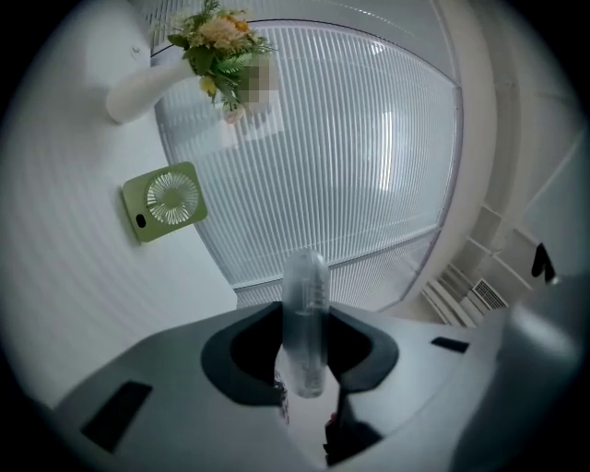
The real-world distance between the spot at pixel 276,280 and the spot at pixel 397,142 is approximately 0.88 metres.
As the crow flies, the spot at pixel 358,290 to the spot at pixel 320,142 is 1.03 metres.
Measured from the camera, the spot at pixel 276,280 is 0.73 metres away.
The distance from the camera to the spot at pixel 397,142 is 0.45 metres.
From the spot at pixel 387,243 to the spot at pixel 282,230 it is 0.65 metres.
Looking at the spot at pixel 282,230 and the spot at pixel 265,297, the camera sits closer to the spot at pixel 282,230.
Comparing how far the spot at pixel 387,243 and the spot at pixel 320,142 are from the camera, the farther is the spot at pixel 387,243.
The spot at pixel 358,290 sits 1.00 metres from the camera.
